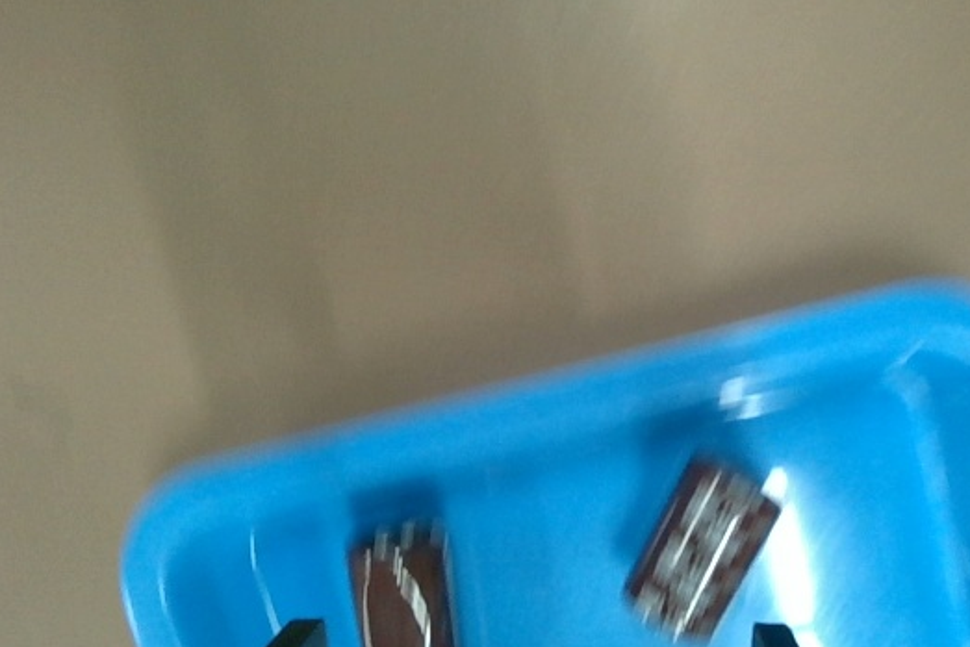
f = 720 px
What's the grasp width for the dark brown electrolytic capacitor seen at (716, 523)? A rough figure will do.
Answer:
1 inch
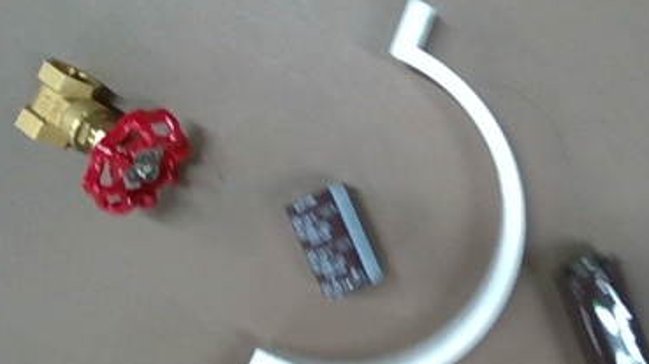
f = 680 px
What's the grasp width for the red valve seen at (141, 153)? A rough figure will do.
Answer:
2 inches
